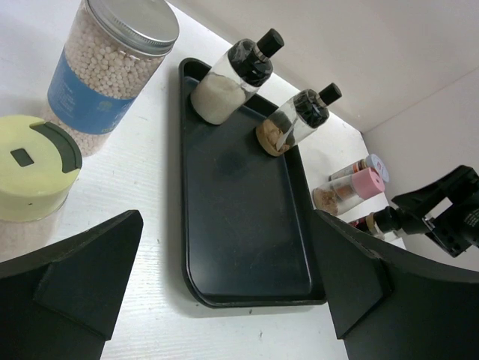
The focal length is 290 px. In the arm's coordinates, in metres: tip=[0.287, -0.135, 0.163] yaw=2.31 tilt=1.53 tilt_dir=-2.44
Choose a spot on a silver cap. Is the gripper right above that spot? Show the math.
Silver cap: at (145, 25)
Going straight down, the gripper lands at: (111, 287)
Gap right in the picture ≈ -0.066 m (as if seen from straight overhead; perspective puts the point's pixel right of the landing spot)
Gap up in the picture ≈ 0.112 m
Picture right, in the arm's axes = (cos(yaw), sin(yaw)) = (cos(2.31), sin(2.31)) = (-0.674, 0.739)
Picture up, in the arm's axes = (-sin(yaw), cos(yaw)) = (-0.739, -0.674)
Move = gap right * picture right + gap up * picture up = -0.066 * (-0.674, 0.739) + 0.112 * (-0.739, -0.674) = (-0.038, -0.124) m
New position = tip + move = (0.287, -0.135) + (-0.038, -0.124) = (0.249, -0.259) m
Distance to move = sqrt((-0.038)^2 + (-0.124)^2) = 0.130 m
Lined up (within 0.02 m)? 0.130 >= 0.02, so no
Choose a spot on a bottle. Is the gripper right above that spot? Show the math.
Bottle: at (243, 69)
Going straight down, the gripper lands at: (111, 287)
Gap right in the picture ≈ 0.057 m
Gap up in the picture ≈ 0.244 m
Picture right, in the arm's axes = (cos(yaw), sin(yaw)) = (cos(2.31), sin(2.31)) = (-0.674, 0.739)
Picture up, in the arm's axes = (-sin(yaw), cos(yaw)) = (-0.739, -0.674)
Move = gap right * picture right + gap up * picture up = 0.057 * (-0.674, 0.739) + 0.244 * (-0.739, -0.674) = (-0.219, -0.122) m
New position = tip + move = (0.287, -0.135) + (-0.219, -0.122) = (0.068, -0.257) m
Distance to move = sqrt((-0.219)^2 + (-0.122)^2) = 0.251 m
Lined up (within 0.02 m)? 0.251 >= 0.02, so no
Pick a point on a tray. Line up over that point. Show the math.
Tray: at (248, 254)
Going straight down, the gripper lands at: (111, 287)
Gap right in the picture ≈ 0.154 m
Gap up in the picture ≈ 0.069 m
Picture right, in the arm's axes = (cos(yaw), sin(yaw)) = (cos(2.31), sin(2.31)) = (-0.674, 0.739)
Picture up, in the arm's axes = (-sin(yaw), cos(yaw)) = (-0.739, -0.674)
Move = gap right * picture right + gap up * picture up = 0.154 * (-0.674, 0.739) + 0.069 * (-0.739, -0.674) = (-0.155, 0.067) m
New position = tip + move = (0.287, -0.135) + (-0.155, 0.067) = (0.132, -0.068) m
Distance to move = sqrt((-0.155)^2 + 0.067^2) = 0.169 m
Lined up before moving (within 0.02 m)? 0.169 >= 0.02, so no
